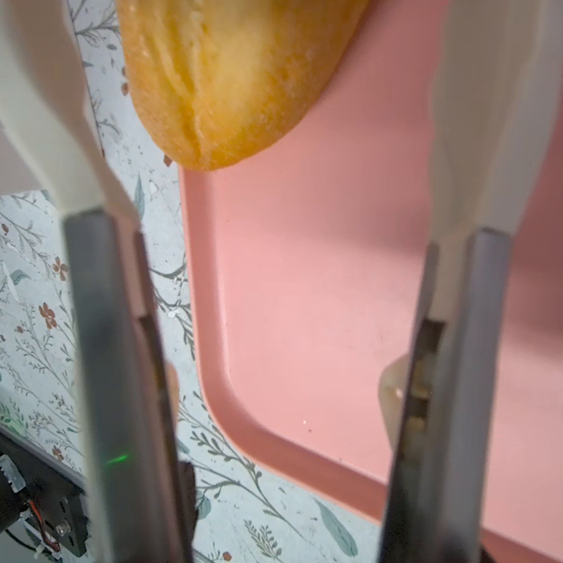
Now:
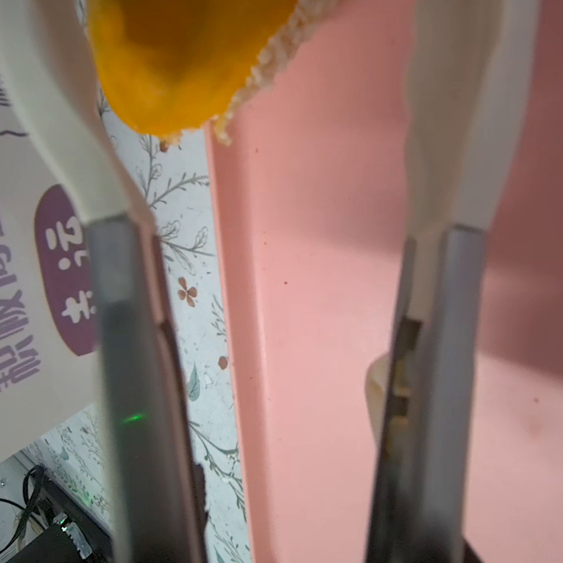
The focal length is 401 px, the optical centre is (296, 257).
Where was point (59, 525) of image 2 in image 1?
out of view
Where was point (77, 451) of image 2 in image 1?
[12, 364]
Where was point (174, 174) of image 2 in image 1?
out of view
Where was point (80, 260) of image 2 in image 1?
hidden
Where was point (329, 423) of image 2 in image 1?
[281, 166]
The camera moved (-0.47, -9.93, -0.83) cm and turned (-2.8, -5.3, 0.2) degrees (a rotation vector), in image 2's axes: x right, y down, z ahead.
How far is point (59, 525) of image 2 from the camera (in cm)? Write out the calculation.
Same point in image 1: out of view, so can't triangulate
Estimated depth ~ 40.7 cm
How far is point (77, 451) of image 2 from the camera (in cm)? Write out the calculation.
Same point in image 1: (12, 364)
Lens distortion: small, but non-square pixels can throw off triangulation
Estimated depth ~ 36.8 cm
